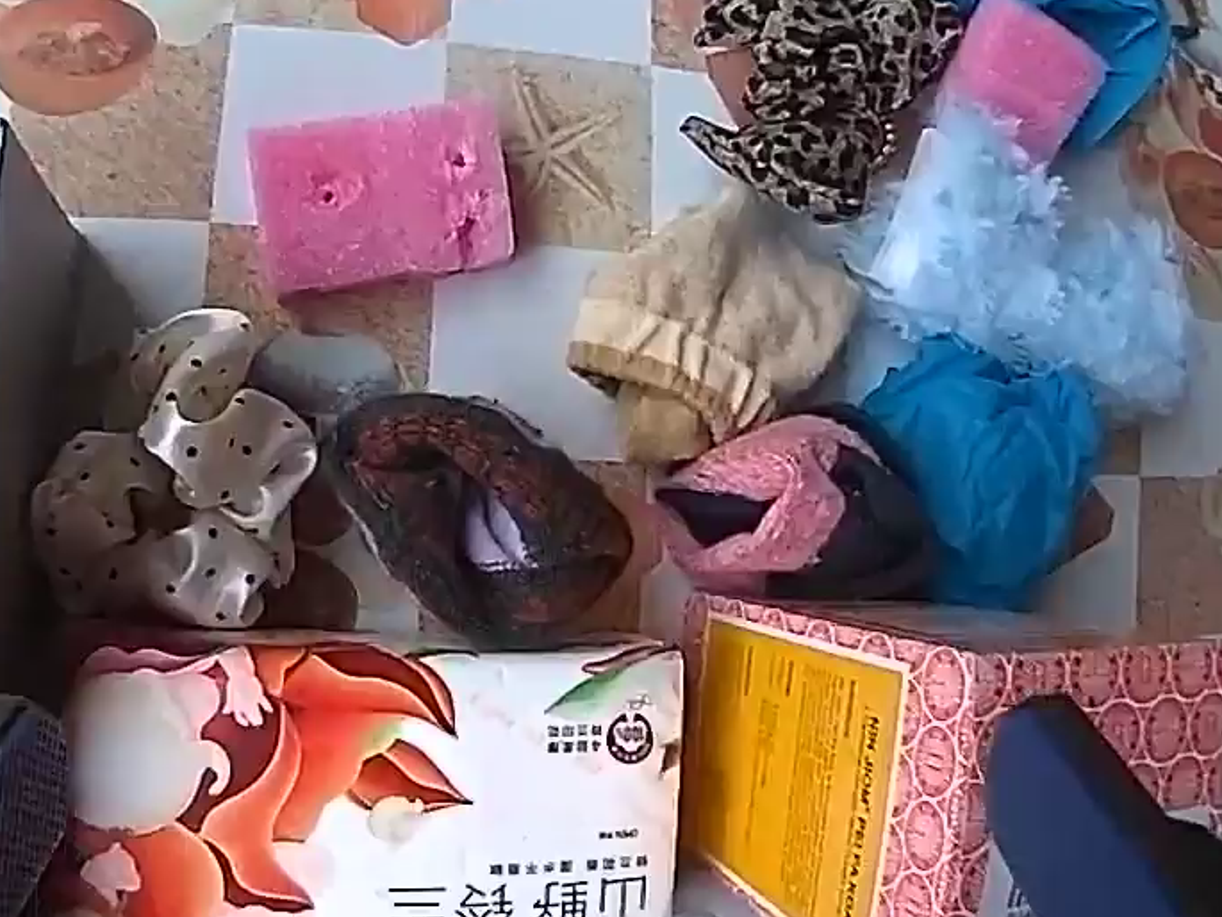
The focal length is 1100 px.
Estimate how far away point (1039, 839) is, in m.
0.093
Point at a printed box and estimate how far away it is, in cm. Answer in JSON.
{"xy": [833, 734], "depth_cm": 22.0}
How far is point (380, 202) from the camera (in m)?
0.292
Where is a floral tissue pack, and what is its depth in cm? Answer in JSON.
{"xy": [298, 823], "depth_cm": 22.9}
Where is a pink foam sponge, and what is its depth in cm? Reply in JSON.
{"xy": [396, 195], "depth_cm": 29.2}
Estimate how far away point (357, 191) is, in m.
0.290
